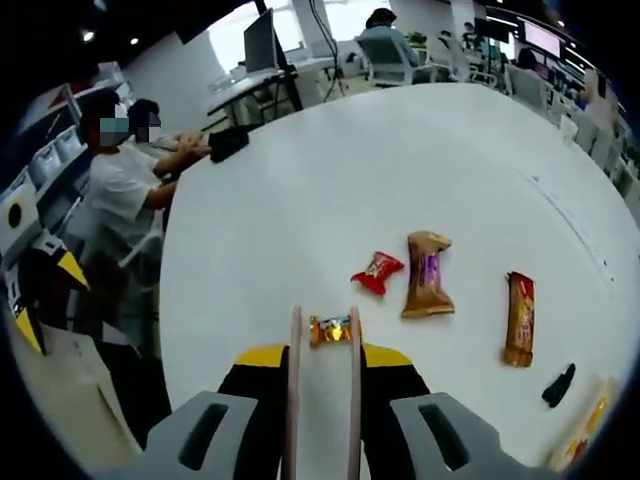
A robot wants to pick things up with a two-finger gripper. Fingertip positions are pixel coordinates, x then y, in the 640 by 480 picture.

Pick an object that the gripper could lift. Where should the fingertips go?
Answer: [[397, 270], [449, 275]]

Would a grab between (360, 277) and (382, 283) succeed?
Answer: No

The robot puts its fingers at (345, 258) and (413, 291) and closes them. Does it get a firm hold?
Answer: No

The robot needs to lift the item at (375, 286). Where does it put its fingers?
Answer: [[343, 272], [400, 288]]

